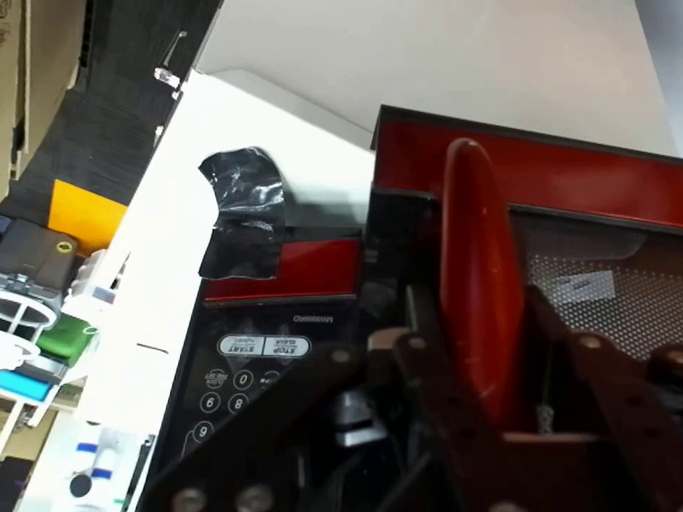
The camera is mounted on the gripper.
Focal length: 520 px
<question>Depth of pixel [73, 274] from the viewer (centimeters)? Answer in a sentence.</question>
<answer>The distance between the lens and pixel [73, 274] is 243cm.</answer>
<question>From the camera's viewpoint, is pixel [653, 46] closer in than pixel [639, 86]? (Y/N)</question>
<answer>N</answer>
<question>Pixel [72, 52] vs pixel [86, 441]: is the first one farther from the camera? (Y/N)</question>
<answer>N</answer>
